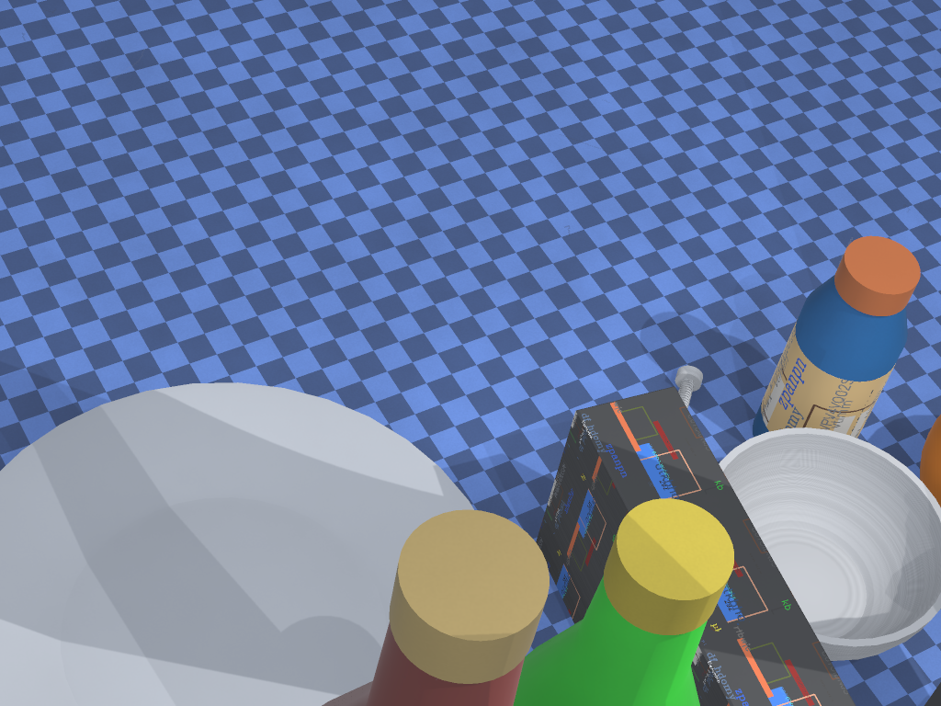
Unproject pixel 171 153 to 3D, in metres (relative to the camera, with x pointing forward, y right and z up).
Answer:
(0.825, -0.139, 0.092)

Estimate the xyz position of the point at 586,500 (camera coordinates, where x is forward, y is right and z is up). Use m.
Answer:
(0.656, 0.043, -0.054)

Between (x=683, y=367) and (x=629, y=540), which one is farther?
(x=683, y=367)

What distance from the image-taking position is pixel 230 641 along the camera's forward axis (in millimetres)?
666

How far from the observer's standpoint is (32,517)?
2.222ft

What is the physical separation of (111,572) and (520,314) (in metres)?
0.220

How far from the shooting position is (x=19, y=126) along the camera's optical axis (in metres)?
0.823

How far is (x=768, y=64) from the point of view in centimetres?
92.4

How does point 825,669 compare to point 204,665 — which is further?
point 204,665

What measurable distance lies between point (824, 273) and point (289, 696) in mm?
336

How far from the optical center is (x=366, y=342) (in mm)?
771

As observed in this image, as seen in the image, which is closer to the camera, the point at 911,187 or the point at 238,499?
the point at 238,499

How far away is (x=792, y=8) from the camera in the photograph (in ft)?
3.136

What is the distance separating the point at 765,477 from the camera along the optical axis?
28.58 inches

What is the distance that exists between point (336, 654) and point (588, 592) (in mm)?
98

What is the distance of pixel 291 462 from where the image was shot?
0.713 m

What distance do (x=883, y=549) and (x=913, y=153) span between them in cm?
25.6
